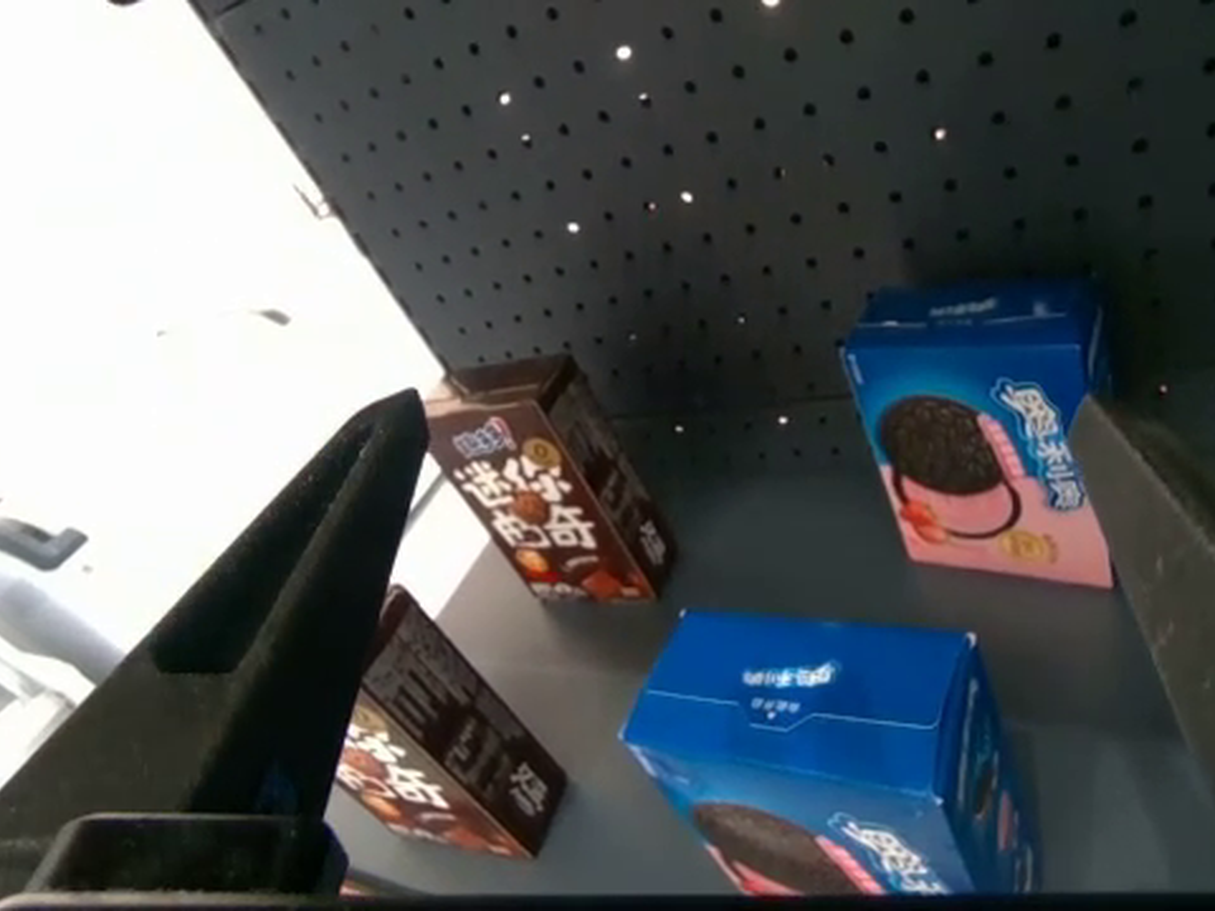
Q: Give the true size of the brown chocolate-snack box at 535,464 along its longest axis.
1. 6.8cm 2. 15.6cm 3. 23.6cm 4. 10.3cm
A: 2.
Q: In this picture, how far from the camera is the blue box at 816,735?
1. 14.8cm 2. 22.1cm
A: 2.
